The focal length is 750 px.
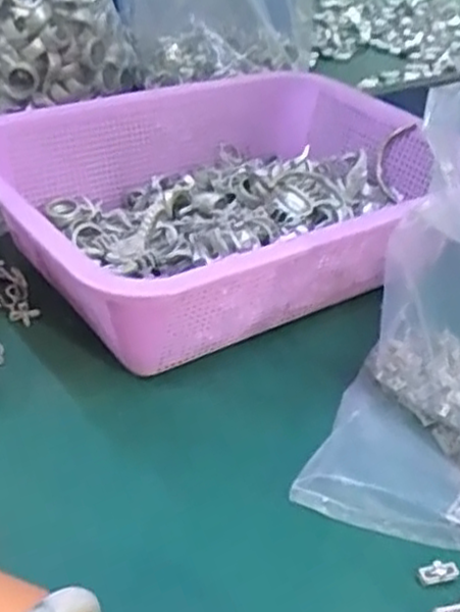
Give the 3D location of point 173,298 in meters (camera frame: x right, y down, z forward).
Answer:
(-0.026, -0.003, 0.341)

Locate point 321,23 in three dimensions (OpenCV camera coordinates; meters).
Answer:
(0.120, -0.369, 0.984)

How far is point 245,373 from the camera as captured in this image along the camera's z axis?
0.41 meters

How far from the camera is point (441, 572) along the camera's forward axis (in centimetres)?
31.7

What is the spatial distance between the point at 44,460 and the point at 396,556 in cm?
16.6

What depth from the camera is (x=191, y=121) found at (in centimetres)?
56.4

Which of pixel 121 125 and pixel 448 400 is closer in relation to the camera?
pixel 448 400

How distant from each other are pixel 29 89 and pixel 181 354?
0.31 metres

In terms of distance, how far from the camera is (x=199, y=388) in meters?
0.40

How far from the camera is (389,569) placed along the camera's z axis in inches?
12.59

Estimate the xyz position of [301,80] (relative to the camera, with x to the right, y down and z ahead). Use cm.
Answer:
(5.9, -18.7, 62.2)

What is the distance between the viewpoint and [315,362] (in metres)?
0.43

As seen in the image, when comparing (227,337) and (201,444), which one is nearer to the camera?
(201,444)

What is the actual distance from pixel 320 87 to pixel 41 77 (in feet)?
0.75

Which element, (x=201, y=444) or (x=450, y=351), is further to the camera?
(x=450, y=351)

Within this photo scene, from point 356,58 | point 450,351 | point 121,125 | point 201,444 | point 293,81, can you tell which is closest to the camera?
point 201,444

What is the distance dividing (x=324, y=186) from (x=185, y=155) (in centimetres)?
12.4

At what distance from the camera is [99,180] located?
55.5 centimetres

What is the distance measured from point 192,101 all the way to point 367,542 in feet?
1.14

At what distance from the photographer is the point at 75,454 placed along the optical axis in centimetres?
36.2

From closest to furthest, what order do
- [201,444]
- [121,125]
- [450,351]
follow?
1. [201,444]
2. [450,351]
3. [121,125]

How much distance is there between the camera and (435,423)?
15.45 inches

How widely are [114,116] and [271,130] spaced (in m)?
0.14
